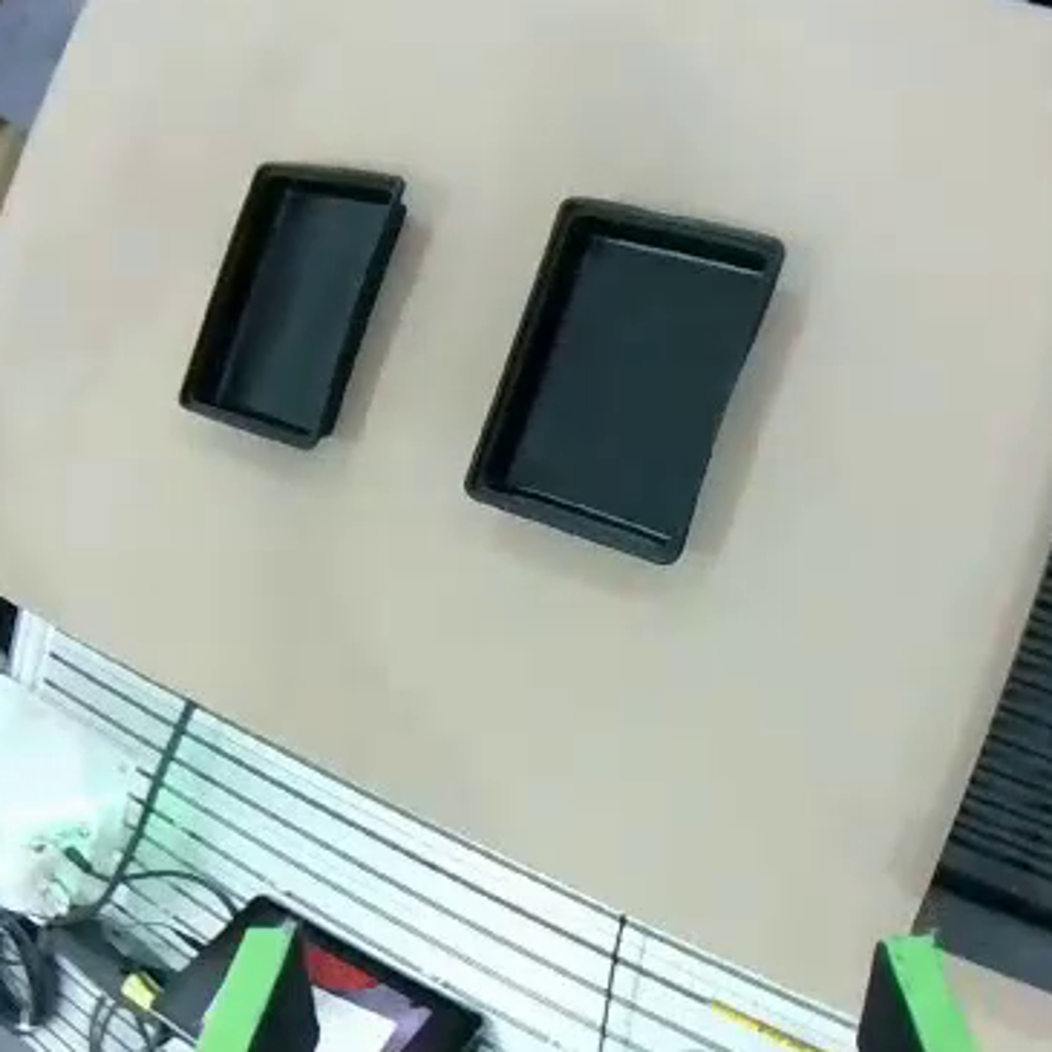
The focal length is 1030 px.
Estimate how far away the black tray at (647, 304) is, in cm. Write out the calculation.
Real span ~ 12.7 cm
Edges: (519, 333), (724, 404)
Span in the image = sqrt((724 - 519)**2 + (404 - 333)**2) = 217 px
Distance from the camera = focal length * real span / span in the image = 1030 * 12.7 / 217 = 60.3 cm
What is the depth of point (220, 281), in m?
0.68
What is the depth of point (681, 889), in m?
0.58
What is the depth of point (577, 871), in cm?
60.8
